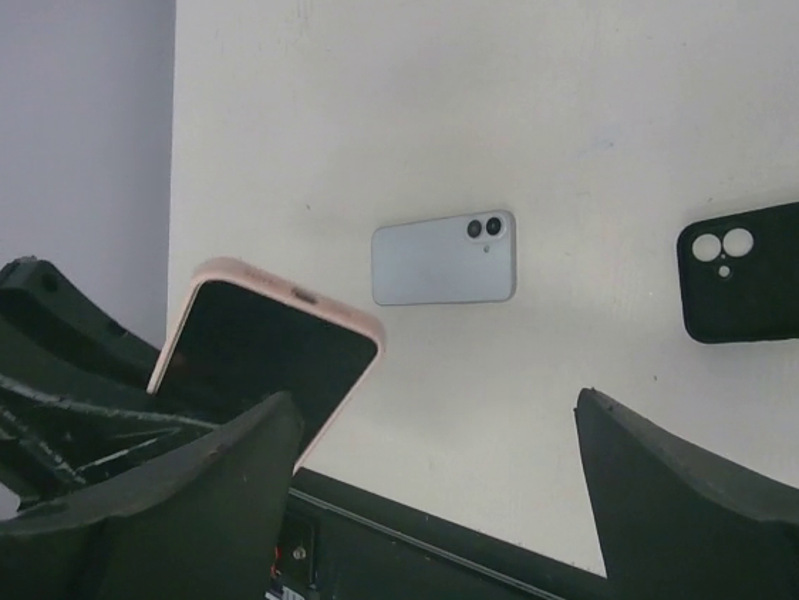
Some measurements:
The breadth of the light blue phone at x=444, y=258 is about 2.8 inches.
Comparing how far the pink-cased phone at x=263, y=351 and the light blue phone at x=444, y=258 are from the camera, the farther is the light blue phone.
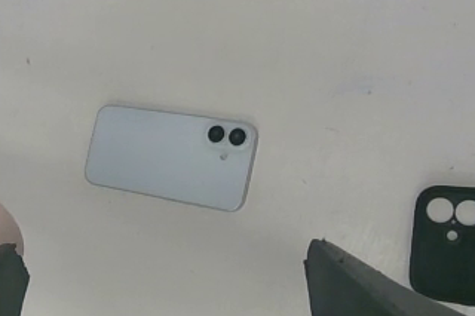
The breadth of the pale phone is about 2.8 inches.
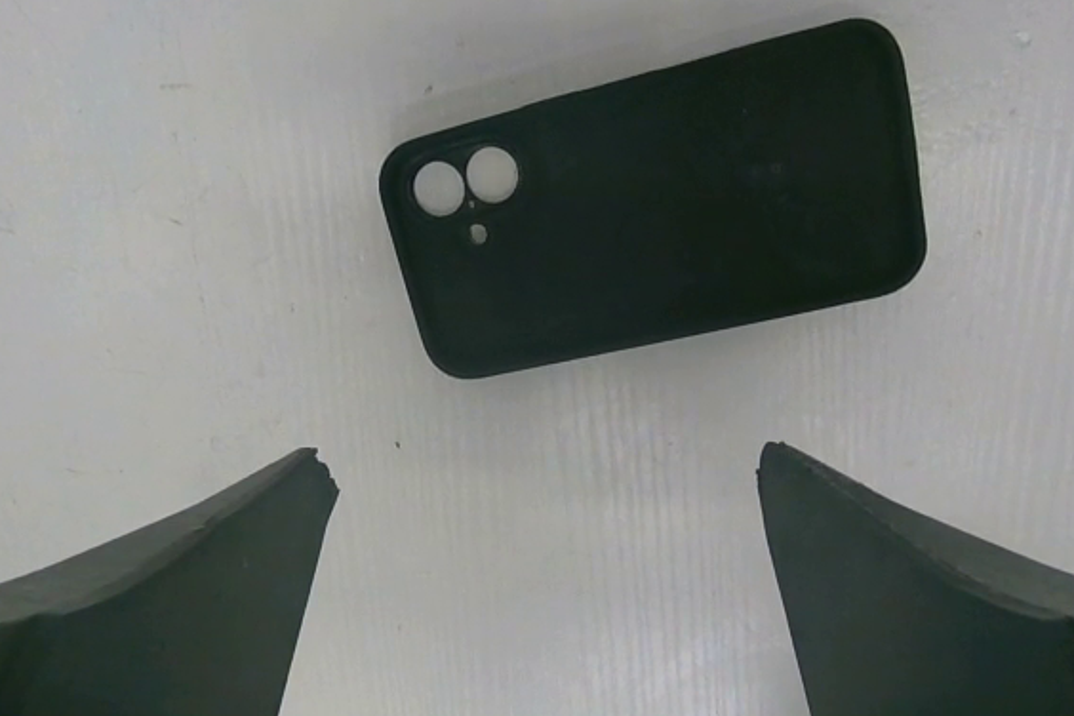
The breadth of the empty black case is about 3.0 inches.
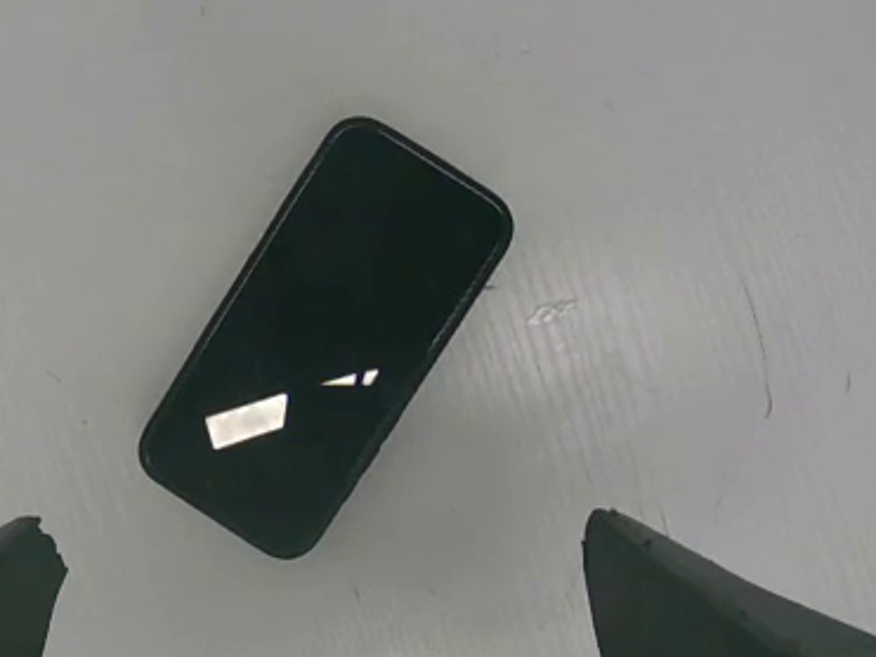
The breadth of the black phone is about 2.9 inches.
